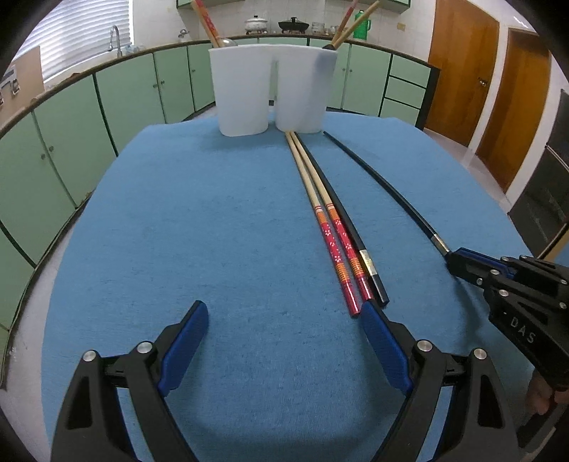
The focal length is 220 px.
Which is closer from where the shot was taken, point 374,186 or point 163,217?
point 163,217

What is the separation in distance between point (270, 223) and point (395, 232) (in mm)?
105

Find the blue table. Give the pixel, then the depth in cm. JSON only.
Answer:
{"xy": [213, 213], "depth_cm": 17.1}

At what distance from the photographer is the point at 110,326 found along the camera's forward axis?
0.345ft

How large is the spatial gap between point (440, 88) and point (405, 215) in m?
2.72

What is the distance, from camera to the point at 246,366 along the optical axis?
0.336 ft

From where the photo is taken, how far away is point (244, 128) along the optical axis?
25.3 centimetres

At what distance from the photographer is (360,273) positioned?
137 mm

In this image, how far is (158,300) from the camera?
0.401ft

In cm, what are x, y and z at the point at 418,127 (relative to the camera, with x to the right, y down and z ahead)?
(128.8, -109.8, 159.0)

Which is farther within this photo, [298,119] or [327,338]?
[298,119]

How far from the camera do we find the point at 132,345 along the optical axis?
10.0cm

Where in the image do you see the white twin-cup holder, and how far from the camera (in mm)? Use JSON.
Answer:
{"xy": [244, 90], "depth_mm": 207}

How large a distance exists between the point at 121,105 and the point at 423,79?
235.2 cm

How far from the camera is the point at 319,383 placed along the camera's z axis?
0.10 m

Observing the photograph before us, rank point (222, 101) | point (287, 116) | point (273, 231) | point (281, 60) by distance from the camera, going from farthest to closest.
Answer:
point (287, 116) > point (222, 101) > point (281, 60) > point (273, 231)

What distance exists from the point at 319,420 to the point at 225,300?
9.0cm

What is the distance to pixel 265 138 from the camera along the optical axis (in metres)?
0.26

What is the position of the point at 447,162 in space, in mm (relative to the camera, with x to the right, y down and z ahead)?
(279, -135, 275)

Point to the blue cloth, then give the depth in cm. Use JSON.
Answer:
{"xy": [213, 231], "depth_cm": 16.0}
